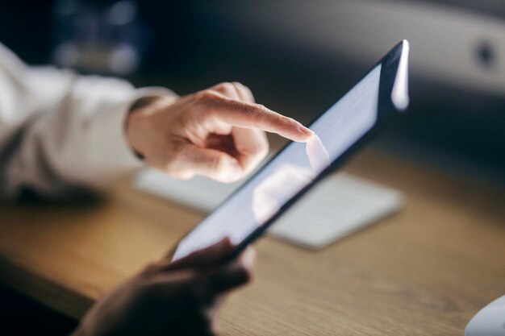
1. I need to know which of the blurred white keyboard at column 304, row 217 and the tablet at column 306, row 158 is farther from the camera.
The blurred white keyboard
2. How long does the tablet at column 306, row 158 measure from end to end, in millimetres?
Roughly 195 mm
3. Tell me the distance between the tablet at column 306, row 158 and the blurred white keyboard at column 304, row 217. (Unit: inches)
Roughly 9.7 in
